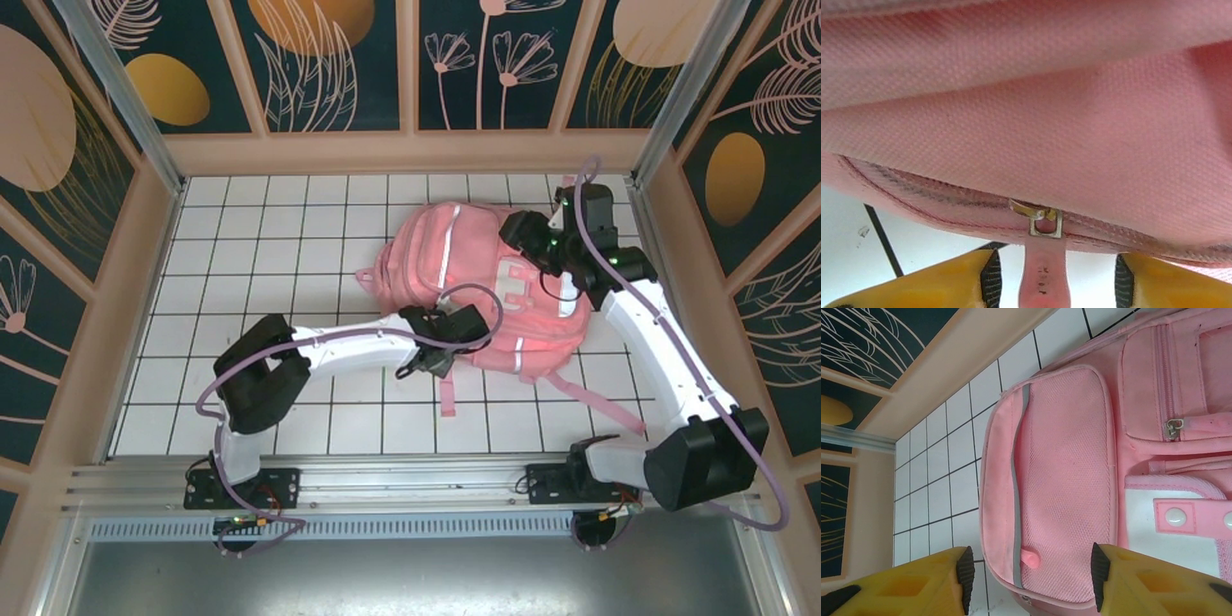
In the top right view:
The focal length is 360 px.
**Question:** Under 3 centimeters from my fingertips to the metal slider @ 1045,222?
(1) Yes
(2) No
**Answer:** (1)

